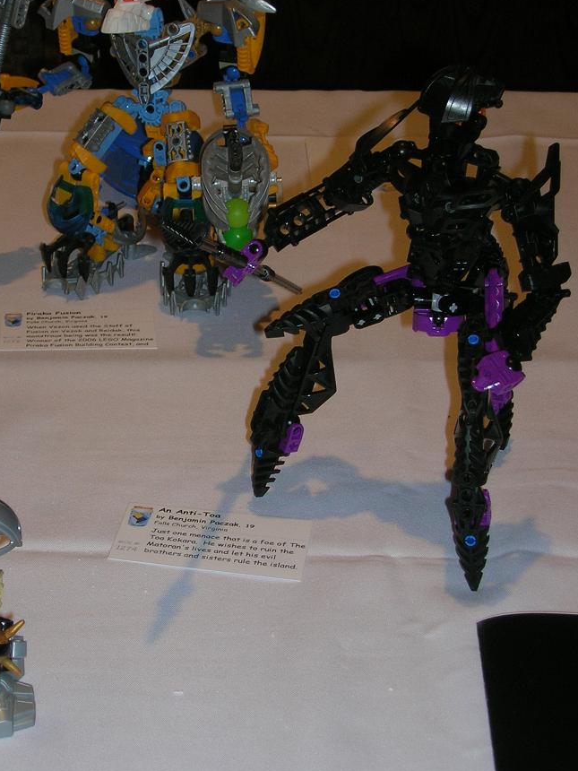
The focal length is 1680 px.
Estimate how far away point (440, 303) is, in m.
0.689
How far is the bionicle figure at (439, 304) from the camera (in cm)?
74.9
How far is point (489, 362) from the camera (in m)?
0.689
